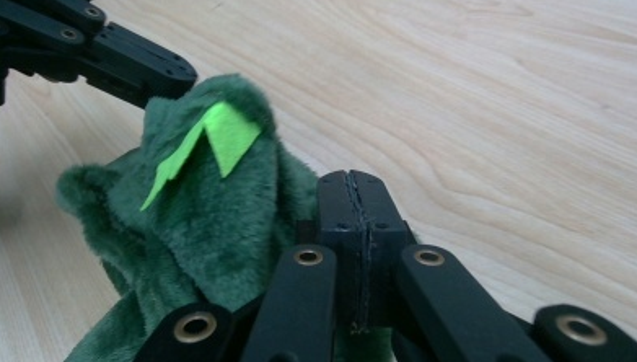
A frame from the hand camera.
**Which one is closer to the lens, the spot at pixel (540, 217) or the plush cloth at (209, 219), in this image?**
The plush cloth at (209, 219).

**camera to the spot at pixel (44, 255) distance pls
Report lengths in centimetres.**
20.9cm.

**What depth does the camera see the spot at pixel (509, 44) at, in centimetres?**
23.6cm.

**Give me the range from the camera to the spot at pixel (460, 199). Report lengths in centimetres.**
17.9cm.

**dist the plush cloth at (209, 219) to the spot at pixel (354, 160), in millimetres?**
121mm.

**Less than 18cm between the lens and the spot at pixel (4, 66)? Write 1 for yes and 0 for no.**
1

